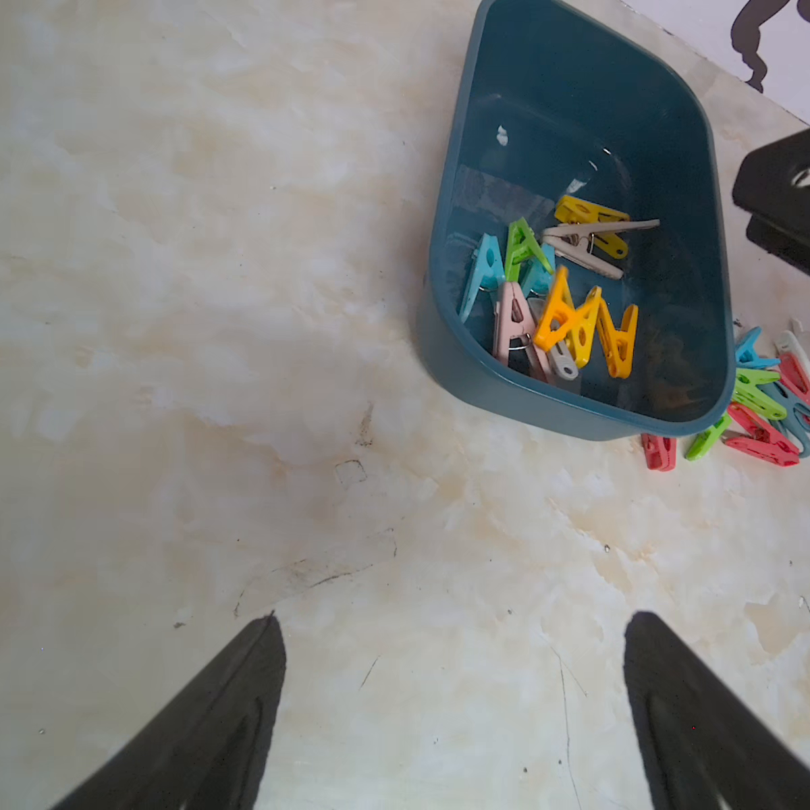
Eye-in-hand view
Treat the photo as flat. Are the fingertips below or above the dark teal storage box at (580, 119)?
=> Below
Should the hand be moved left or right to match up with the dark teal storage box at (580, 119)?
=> Right
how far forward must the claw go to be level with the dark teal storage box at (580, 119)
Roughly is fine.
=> Approximately 31 cm
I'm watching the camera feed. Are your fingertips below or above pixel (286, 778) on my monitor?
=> Above
